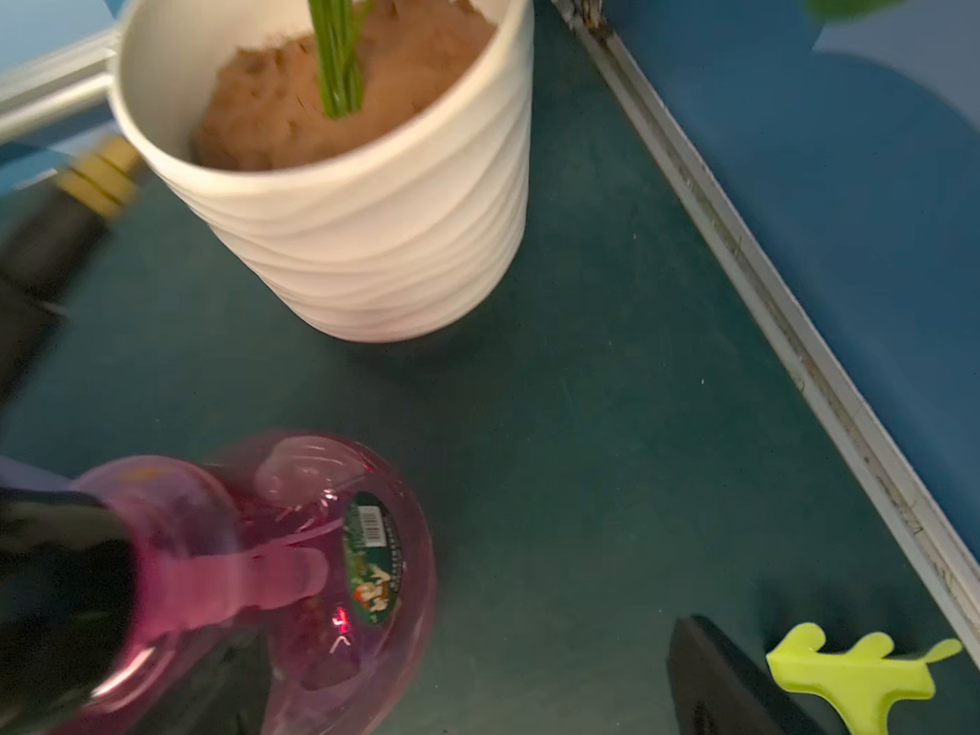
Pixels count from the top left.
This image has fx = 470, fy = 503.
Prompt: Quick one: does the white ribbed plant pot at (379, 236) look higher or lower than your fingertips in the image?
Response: higher

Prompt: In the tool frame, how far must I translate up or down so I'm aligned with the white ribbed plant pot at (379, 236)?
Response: up 5.2 cm

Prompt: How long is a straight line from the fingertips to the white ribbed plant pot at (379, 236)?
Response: approx. 17.0 cm

